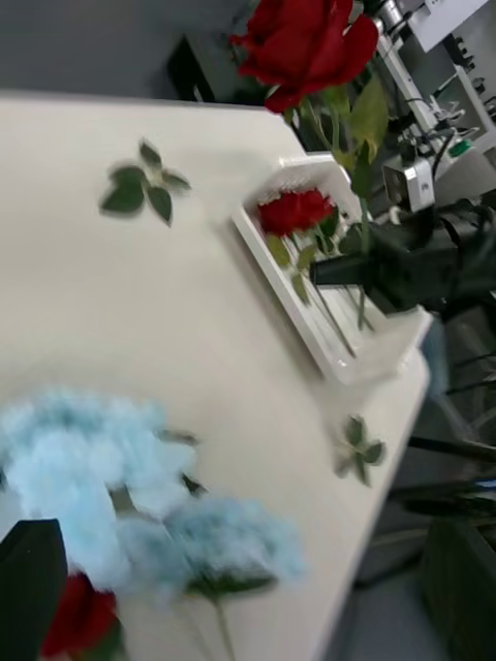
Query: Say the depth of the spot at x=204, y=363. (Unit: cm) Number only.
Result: 50
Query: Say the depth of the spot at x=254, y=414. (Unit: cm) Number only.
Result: 53
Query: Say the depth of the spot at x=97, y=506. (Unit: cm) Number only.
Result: 26
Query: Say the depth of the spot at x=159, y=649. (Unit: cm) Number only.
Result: 35
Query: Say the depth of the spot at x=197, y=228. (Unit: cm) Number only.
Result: 59
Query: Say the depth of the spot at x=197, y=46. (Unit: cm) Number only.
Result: 201
